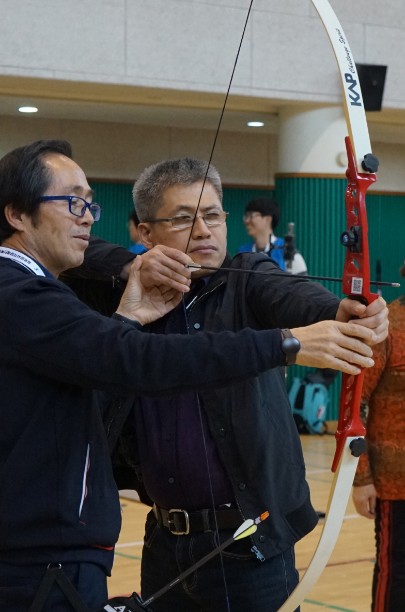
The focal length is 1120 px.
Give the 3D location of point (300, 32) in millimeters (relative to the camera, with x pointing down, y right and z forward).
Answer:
(-2089, 750, 8701)

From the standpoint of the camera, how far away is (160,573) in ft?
6.64

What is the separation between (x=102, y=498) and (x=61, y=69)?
6.40 metres

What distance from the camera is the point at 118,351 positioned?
61.2 inches

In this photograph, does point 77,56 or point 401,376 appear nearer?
point 401,376

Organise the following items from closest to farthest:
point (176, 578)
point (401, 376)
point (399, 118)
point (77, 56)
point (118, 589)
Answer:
point (176, 578), point (401, 376), point (118, 589), point (77, 56), point (399, 118)

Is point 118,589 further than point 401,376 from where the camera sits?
Yes

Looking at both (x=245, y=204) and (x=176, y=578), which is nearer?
(x=176, y=578)

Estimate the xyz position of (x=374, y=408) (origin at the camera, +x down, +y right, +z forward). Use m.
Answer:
(0.30, 0.50, 3.27)

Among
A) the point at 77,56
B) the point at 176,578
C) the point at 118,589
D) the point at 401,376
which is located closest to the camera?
the point at 176,578

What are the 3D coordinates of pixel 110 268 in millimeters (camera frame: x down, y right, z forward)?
(-72, -175, 2140)

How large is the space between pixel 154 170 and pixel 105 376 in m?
0.63

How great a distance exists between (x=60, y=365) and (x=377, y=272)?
9.51 m

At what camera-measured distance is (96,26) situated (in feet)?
25.7

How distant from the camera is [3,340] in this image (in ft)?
5.28

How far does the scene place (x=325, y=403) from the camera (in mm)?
9185

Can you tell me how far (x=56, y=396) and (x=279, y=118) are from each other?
815 cm

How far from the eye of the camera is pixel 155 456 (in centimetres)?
198

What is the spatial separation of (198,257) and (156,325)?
16 cm

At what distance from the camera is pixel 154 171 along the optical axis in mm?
2090

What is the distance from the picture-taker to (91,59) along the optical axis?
25.7 feet

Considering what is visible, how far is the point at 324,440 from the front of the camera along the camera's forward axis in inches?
353

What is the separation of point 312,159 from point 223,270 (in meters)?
7.32
